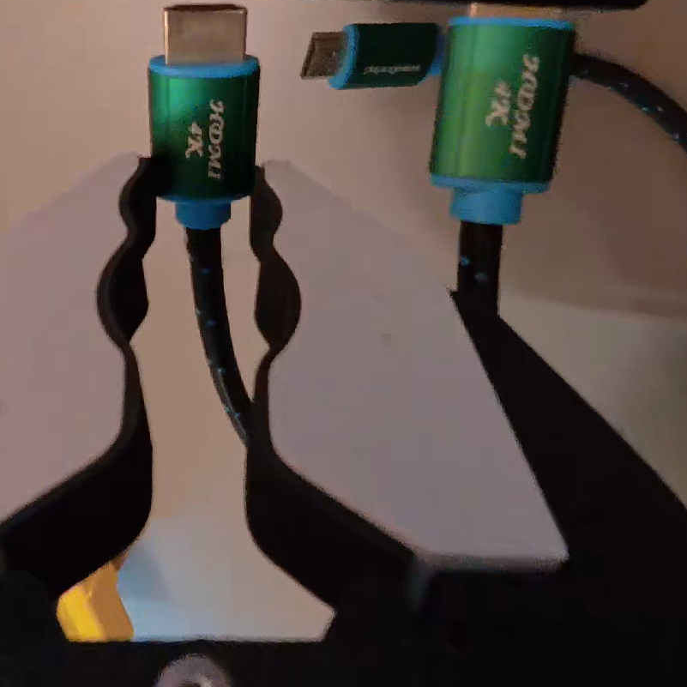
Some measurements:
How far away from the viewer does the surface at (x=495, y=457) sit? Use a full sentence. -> The depth of the surface at (x=495, y=457) is 79 mm.
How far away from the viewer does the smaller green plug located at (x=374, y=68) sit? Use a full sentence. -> The depth of the smaller green plug located at (x=374, y=68) is 163 mm.
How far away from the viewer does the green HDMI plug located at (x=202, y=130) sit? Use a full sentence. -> The depth of the green HDMI plug located at (x=202, y=130) is 116 mm.
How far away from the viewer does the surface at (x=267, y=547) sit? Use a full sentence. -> The depth of the surface at (x=267, y=547) is 81 mm.
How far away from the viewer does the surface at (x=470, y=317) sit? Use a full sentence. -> The depth of the surface at (x=470, y=317) is 96 mm.
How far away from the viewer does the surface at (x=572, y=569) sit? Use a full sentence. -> The depth of the surface at (x=572, y=569) is 71 mm.
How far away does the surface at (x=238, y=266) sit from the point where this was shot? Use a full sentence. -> The range from the camera to the surface at (x=238, y=266) is 283 mm.
